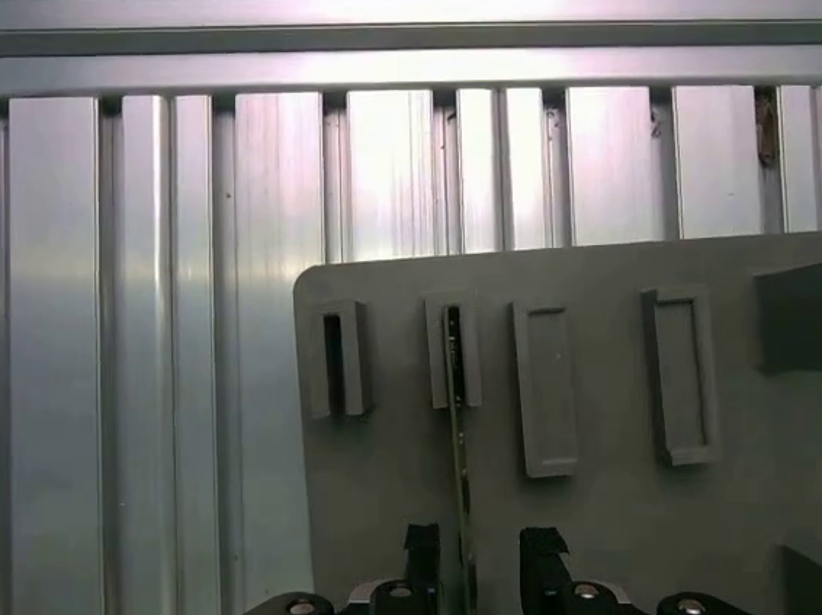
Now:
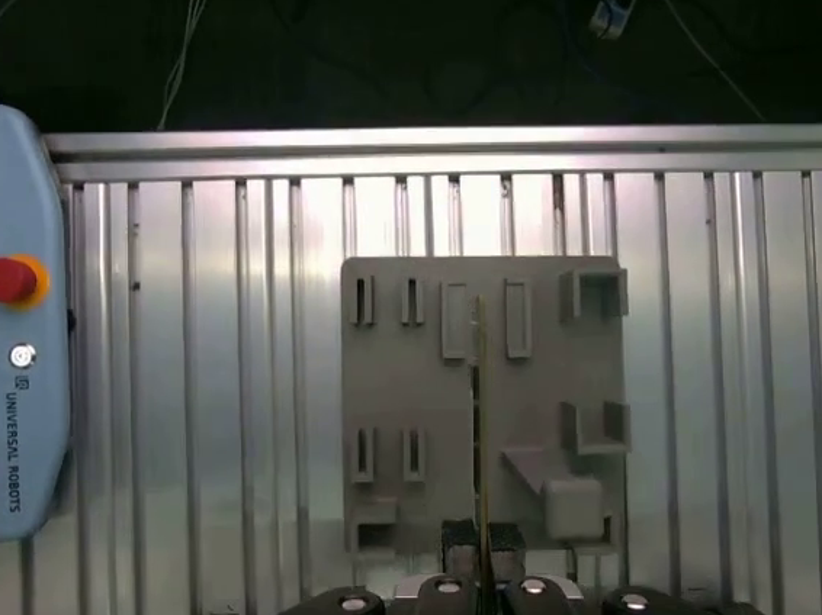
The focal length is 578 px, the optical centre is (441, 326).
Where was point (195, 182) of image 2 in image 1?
[12, 101]
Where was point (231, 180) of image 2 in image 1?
[89, 98]
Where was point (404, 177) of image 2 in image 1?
[451, 92]
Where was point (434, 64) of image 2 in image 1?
hidden
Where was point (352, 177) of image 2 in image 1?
[343, 92]
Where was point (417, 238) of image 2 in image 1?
[478, 213]
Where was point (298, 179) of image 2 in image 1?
[230, 95]
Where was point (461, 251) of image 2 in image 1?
[568, 238]
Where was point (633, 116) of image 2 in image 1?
hidden
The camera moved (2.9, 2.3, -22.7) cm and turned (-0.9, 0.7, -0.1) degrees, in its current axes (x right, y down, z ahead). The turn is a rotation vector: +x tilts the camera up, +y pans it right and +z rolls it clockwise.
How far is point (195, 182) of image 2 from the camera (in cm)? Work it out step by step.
In image 1: (12, 101)
Lens distortion: small
Corrected for the turn = (12, 101) rotated by (0.9, -0.7, 0.1) degrees = (-1, 88)
Shift in x = -1 − 195 = -196 px
Pixels from centre = -1 − 441 = -442 px
Depth = (focal length × move right − pixels from centre × move ahead) / shift = (578 × 2.9 − (-442) × (-22.7)) / (-196) = (1676.2 − 10033.4) / (-196) = -8357.2 / (-196) = 42.6 cm
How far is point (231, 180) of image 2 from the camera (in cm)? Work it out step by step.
In image 1: (89, 98)
Lens distortion: small
Corrected for the turn = (89, 98) rotated by (0.9, -0.7, 0.1) degrees = (77, 85)
Shift in x = 77 − 231 = -154 px
Pixels from centre = 77 − 441 = -364 px
Depth = (focal length × move right − pixels from centre × move ahead) / shift = (578 × 2.9 − (-364) × (-22.7)) / (-154) = (1676.2 − 8262.8) / (-154) = -6586.6 / (-154) = 42.8 cm
